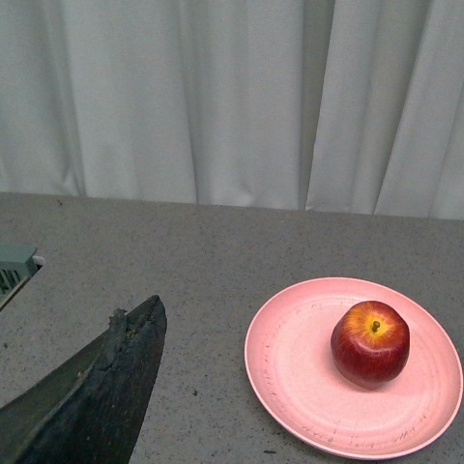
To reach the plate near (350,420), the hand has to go right.
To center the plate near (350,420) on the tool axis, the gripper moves 5 cm right and 27 cm down.
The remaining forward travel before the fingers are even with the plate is 15 cm.
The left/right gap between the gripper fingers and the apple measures 7 cm right.
